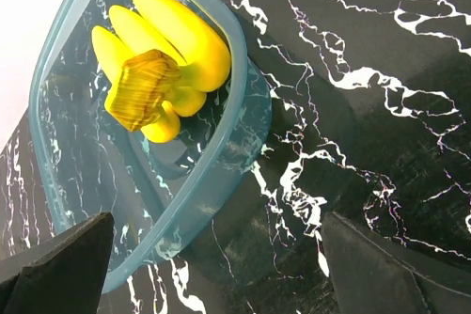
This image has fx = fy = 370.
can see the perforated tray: No.
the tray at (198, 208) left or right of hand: left
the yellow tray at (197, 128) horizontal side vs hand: Yellow tray not found.
